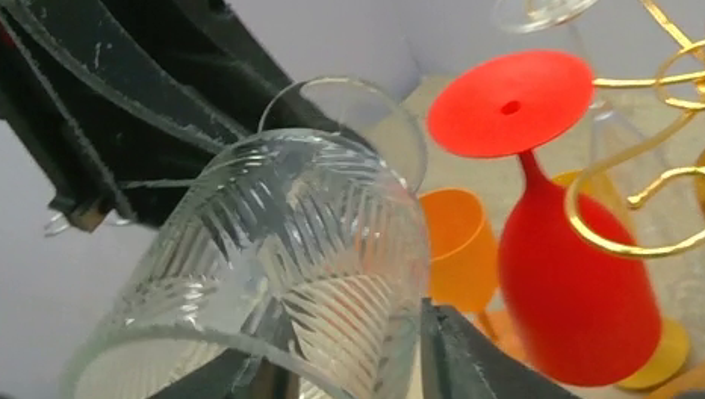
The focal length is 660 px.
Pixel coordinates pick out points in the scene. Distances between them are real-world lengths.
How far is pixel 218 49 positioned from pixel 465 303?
0.394 meters

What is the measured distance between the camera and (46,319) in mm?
798

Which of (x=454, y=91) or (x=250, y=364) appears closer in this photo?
(x=250, y=364)

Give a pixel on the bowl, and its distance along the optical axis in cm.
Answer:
(277, 257), 13.1 cm

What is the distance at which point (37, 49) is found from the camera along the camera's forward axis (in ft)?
0.580

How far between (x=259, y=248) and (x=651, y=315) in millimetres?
277

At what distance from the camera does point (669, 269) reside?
59.6 centimetres

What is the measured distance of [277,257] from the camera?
13.1 cm

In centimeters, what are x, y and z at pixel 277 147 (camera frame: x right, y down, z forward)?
(-1.8, -1.3, 16.4)

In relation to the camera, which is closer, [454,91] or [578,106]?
[578,106]

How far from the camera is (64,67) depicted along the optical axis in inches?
7.25

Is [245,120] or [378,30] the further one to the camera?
[378,30]

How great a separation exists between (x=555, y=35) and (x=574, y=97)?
2.049 feet

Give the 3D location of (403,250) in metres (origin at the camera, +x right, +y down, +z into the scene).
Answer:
(0.012, 0.011, 0.150)

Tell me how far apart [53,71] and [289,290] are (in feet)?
0.348

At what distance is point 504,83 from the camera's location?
0.301 metres

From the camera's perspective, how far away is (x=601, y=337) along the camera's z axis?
1.089ft

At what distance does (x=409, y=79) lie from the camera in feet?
3.578
